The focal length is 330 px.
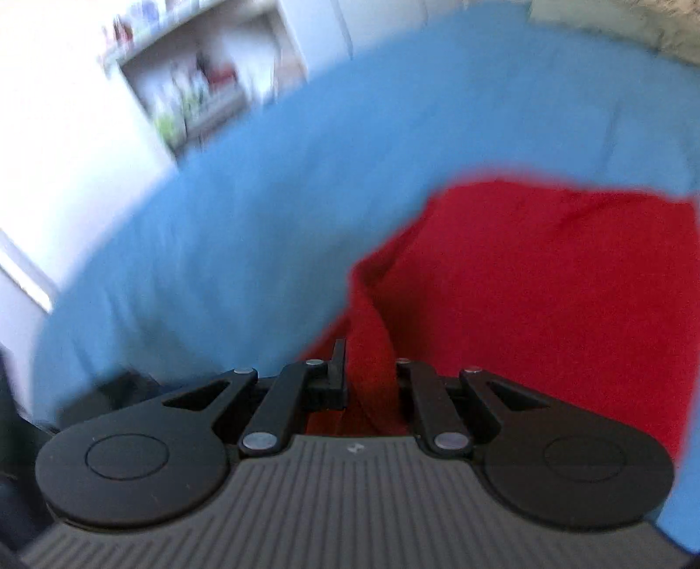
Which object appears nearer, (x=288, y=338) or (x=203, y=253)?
(x=288, y=338)

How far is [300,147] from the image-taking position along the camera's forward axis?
0.357 meters

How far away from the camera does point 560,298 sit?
5.69 inches

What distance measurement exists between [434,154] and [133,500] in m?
0.316

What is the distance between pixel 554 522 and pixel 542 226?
0.576 feet

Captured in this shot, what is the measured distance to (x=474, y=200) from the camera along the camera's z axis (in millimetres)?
216

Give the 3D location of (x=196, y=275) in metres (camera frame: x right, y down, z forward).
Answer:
(-0.138, -0.003, 0.259)

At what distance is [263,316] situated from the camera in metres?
0.214

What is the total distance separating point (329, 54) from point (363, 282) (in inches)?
33.49

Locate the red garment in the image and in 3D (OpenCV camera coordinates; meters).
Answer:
(547, 298), at (0.099, 0.010, 0.147)

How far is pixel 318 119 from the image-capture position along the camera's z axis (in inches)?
15.65

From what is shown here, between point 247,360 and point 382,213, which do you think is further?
point 382,213

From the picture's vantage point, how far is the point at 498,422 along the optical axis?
61 millimetres

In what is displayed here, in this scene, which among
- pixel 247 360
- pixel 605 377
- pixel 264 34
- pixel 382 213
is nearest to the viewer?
pixel 605 377

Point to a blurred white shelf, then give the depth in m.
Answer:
(193, 79), 0.856 m

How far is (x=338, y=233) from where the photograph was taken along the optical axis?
24.7 centimetres

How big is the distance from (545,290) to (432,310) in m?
0.062

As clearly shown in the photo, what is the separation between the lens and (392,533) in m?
0.037

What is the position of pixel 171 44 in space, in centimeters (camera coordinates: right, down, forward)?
(-61.9, -78.3, 74.7)
